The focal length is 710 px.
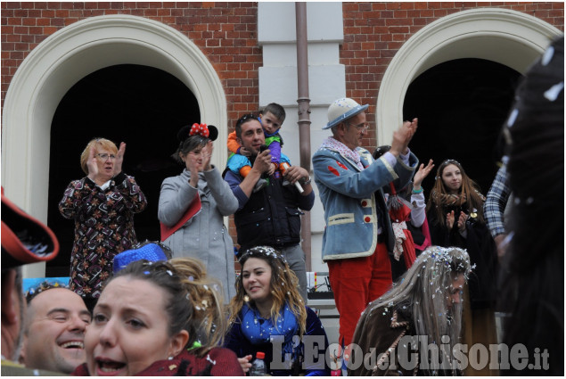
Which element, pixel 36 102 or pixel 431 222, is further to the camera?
pixel 36 102

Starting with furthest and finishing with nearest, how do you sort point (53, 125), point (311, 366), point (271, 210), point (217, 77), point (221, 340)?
point (53, 125), point (217, 77), point (271, 210), point (311, 366), point (221, 340)

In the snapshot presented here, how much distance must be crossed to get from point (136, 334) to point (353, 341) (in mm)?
1610

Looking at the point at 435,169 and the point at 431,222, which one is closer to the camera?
the point at 431,222

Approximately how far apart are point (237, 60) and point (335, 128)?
2473mm

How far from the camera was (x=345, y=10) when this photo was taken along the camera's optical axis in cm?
656

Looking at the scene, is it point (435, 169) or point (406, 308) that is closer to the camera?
point (406, 308)

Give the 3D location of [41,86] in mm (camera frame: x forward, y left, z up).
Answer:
(6484, 2197, 932)

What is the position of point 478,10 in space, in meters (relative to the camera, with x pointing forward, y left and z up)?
(6.58, -1.80, 1.65)

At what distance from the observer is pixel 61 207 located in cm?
439

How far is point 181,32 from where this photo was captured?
652cm

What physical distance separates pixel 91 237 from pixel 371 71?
10.6ft

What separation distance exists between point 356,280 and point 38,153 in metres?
3.81

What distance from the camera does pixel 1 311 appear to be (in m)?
1.24

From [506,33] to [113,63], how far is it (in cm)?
380

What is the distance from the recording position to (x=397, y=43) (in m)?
6.56

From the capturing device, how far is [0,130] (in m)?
6.41

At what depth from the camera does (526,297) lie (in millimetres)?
922

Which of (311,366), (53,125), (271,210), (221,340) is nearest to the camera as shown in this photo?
(221,340)

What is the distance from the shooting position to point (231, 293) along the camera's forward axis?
13.6ft

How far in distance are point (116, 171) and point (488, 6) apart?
392 centimetres

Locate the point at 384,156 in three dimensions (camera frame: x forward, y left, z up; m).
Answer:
(3.89, -0.55, 0.18)

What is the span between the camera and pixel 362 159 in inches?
171
